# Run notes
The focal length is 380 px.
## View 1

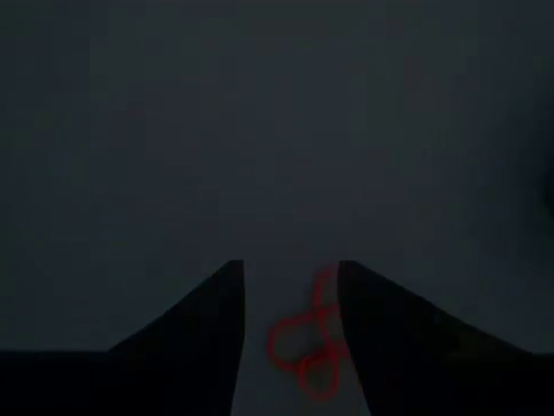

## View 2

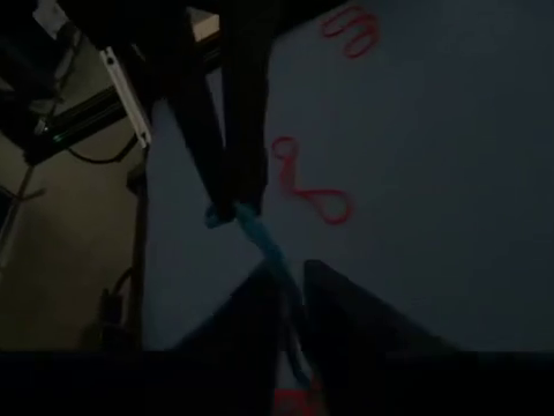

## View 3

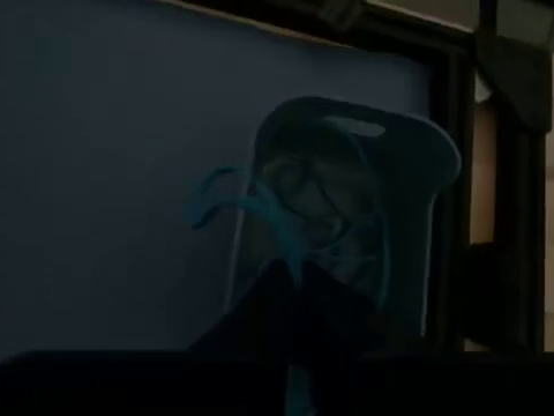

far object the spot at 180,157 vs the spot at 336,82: the spot at 336,82
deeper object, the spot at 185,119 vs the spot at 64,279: the spot at 185,119
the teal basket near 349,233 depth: 22.9 cm
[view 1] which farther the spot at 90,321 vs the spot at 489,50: the spot at 489,50
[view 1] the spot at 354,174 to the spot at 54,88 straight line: 16.9 cm
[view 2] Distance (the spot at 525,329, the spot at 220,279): 24.5 cm
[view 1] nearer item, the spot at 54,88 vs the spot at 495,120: the spot at 54,88
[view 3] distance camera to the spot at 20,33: 21.1 cm
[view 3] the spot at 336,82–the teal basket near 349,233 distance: 10.2 cm
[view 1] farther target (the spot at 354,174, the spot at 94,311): the spot at 354,174
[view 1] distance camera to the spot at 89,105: 19.5 cm
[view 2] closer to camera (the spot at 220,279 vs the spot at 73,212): the spot at 220,279
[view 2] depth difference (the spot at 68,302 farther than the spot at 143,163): 111.1 cm
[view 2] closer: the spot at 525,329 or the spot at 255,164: the spot at 255,164
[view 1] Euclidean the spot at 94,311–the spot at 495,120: 25.2 cm
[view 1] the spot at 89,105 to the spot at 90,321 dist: 11.2 cm
